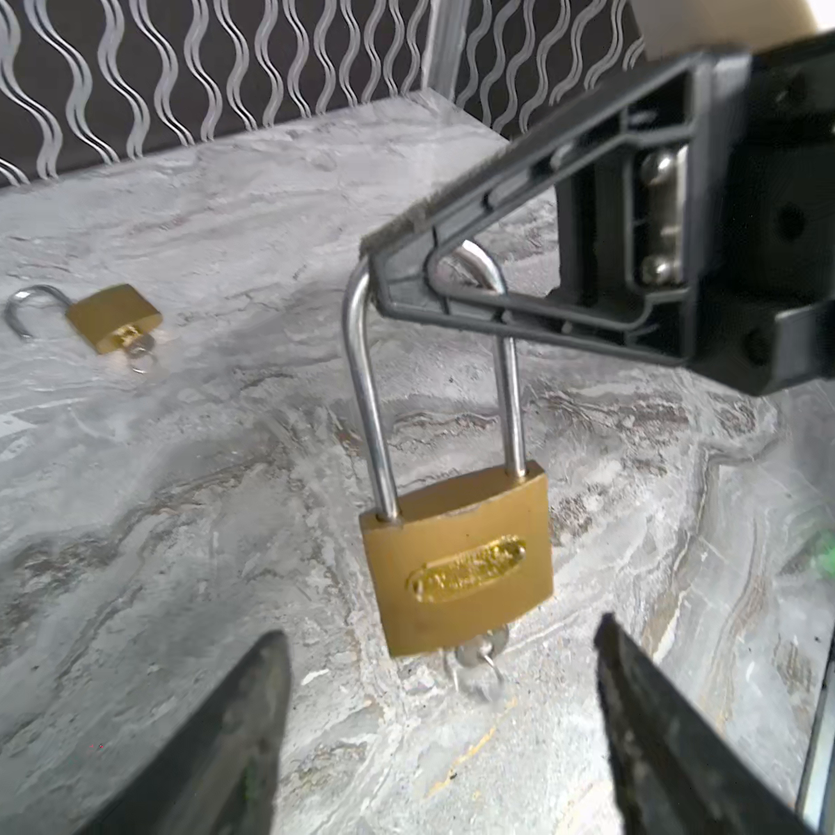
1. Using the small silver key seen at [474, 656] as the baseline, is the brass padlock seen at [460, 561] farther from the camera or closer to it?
closer
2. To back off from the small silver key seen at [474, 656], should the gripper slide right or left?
left
